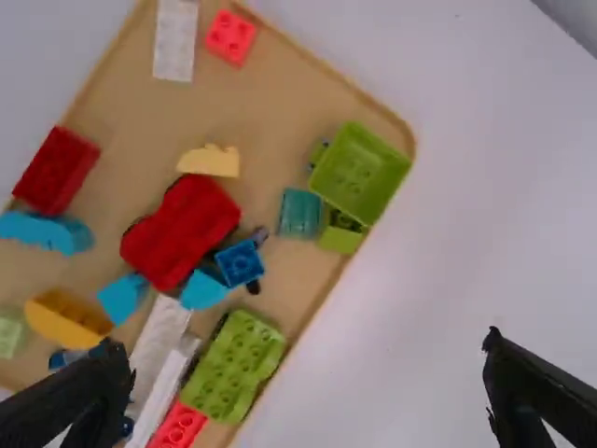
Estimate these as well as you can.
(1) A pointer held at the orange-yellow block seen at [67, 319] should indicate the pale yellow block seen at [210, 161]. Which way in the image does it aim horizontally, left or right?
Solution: right
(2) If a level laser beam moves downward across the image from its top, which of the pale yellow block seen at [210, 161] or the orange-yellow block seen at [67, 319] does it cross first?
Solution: the pale yellow block
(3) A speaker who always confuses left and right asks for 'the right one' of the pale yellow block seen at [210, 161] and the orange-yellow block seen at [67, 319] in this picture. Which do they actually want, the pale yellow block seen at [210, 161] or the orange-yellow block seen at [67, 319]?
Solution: the orange-yellow block
